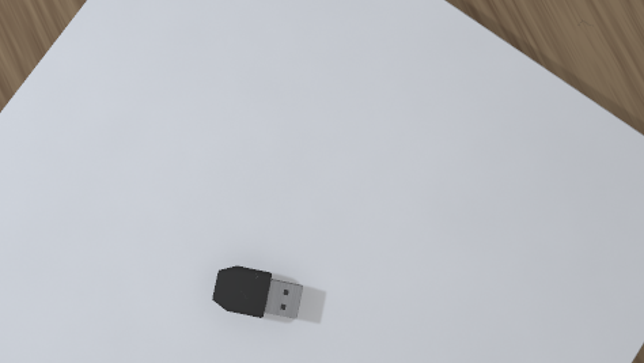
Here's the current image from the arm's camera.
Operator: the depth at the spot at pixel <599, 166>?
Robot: About 0.221 m from the camera.
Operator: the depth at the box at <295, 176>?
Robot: About 0.211 m from the camera.
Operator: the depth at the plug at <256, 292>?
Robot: About 0.199 m from the camera.
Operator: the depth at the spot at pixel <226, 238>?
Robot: About 0.207 m from the camera.
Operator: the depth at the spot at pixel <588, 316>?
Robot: About 0.216 m from the camera.
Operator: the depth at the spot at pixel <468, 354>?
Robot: About 0.211 m from the camera.
